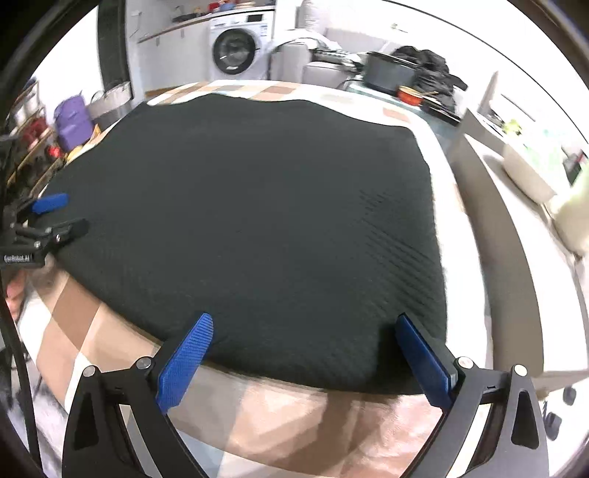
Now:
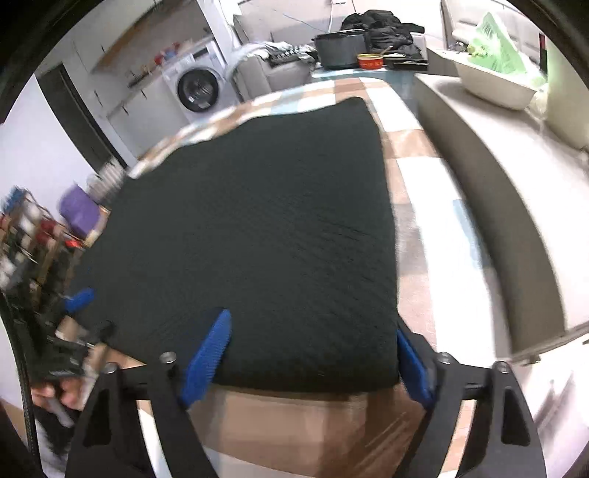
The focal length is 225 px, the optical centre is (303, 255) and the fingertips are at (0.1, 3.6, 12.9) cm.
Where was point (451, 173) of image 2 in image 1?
[473, 231]
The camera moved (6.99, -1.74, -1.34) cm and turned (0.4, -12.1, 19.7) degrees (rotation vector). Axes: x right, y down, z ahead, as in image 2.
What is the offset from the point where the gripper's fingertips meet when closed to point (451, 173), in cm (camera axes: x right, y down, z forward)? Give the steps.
In image 1: (473, 231)
Lens distortion: too large to triangulate
Depth by eye ≈ 17.4 cm
Right of the camera ≈ 14.4 cm
Down from the camera ≈ -8.0 cm
Offset = (right, down, depth) - fingertips = (14.4, -8.0, 17.4) - (0.1, 3.6, 12.9) = (14.3, -11.6, 4.5) cm
Between the fingers? no
